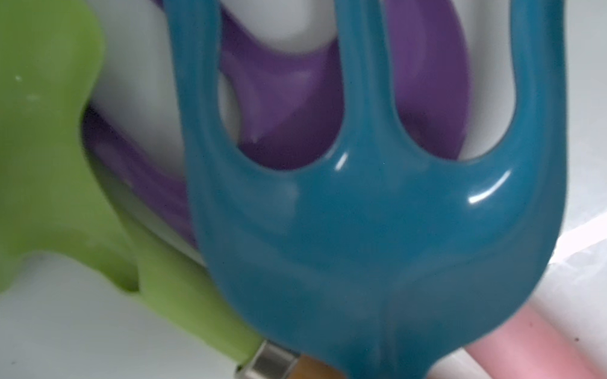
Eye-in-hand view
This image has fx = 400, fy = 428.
**Question:** I want to know how far pixel 392,138 is from the camera.
a. 48 millimeters
b. 70 millimeters
**Answer:** b

**Question:** Depth reading at pixel 385,242?
a. 71 millimeters
b. 117 millimeters
c. 195 millimeters
d. 324 millimeters
**Answer:** a

**Question:** Measure how far pixel 243,49 and pixel 392,138 are from each other.
a. 17 millimeters
b. 33 millimeters
c. 9 millimeters
d. 63 millimeters
**Answer:** b

**Question:** how far away is pixel 277,307 from the camera in this shot
a. 76 millimeters
b. 119 millimeters
**Answer:** a

